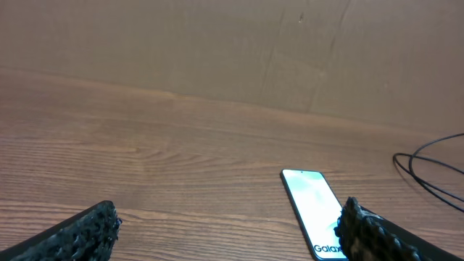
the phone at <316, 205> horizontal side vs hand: Right.
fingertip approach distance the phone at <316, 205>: 7.3 inches.
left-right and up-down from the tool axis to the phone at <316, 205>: Right 4.8 inches, then down 6.8 inches.
